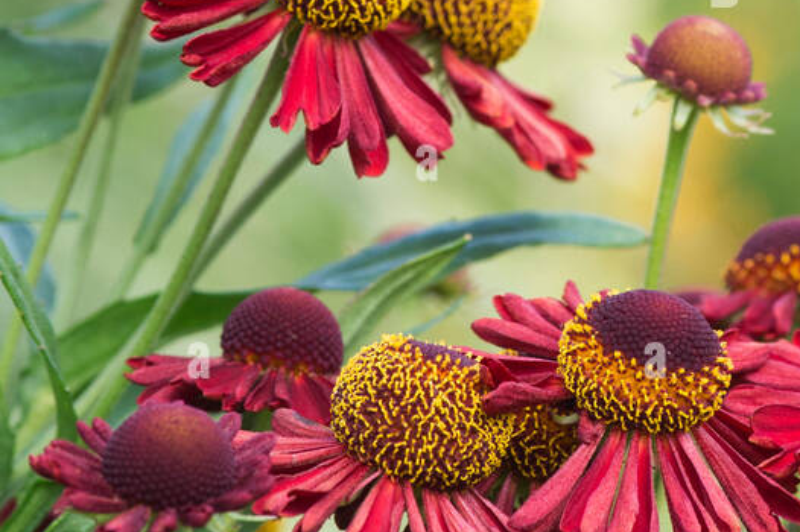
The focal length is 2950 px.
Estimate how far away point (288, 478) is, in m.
0.322
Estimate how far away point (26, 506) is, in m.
0.353
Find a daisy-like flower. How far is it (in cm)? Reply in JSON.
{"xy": [312, 3], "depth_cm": 34.9}
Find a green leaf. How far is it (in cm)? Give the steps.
Pixel: (475, 243)
Endpoints: (297, 281), (644, 231)
Span in the image = √((644 − 297)² + (281 − 231)²) = 351 px
Real span ≈ 4.6 cm
Distance from the camera = focal length × real span ÷ span in the image = 2950 × 4.6 ÷ 351 = 38.7 cm
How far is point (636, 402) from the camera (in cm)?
33.0
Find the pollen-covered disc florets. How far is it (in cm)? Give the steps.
Pixel: (417, 415)
Endpoints: (342, 373), (502, 459)
Span in the image = √((502 − 342)² + (459 − 373)²) = 182 px
Real span ≈ 2.0 cm
Distance from the camera = focal length × real span ÷ span in the image = 2950 × 2.0 ÷ 182 = 32.4 cm
